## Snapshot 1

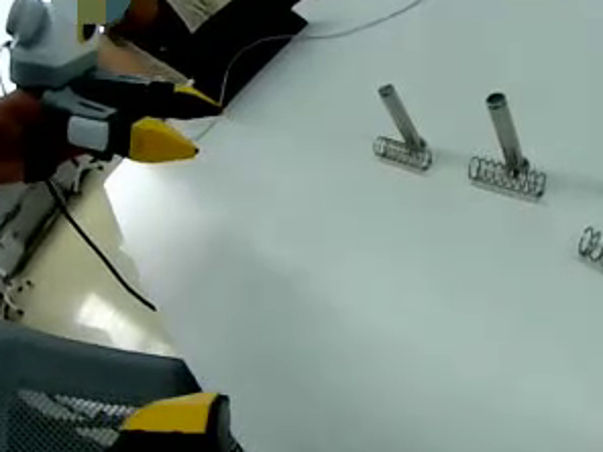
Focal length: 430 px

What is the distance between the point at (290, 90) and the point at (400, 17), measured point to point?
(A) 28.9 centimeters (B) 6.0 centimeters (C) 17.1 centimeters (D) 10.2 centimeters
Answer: C
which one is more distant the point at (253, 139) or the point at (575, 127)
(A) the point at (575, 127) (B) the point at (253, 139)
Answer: B
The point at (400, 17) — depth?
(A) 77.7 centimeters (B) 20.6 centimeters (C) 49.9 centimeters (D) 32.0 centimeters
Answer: C
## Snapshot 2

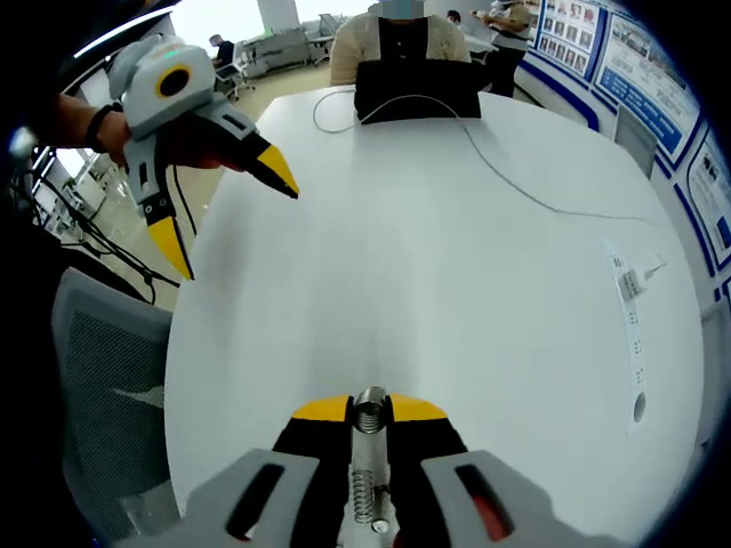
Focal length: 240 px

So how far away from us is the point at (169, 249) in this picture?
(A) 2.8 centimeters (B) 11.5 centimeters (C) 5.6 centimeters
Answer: B
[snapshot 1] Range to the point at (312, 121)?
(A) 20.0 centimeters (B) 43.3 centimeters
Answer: B
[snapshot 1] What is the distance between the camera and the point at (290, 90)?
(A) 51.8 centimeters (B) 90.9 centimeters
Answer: A
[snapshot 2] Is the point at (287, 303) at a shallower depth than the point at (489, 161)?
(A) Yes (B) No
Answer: A
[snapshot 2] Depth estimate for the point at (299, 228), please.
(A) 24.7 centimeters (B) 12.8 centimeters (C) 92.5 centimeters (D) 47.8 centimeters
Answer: A
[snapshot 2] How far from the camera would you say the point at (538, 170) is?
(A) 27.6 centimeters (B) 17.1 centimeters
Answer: A
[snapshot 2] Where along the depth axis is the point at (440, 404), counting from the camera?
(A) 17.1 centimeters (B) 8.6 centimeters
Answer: A
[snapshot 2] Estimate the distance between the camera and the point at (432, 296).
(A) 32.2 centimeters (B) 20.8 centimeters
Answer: B
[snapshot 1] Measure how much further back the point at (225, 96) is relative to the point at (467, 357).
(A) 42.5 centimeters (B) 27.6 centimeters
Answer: A
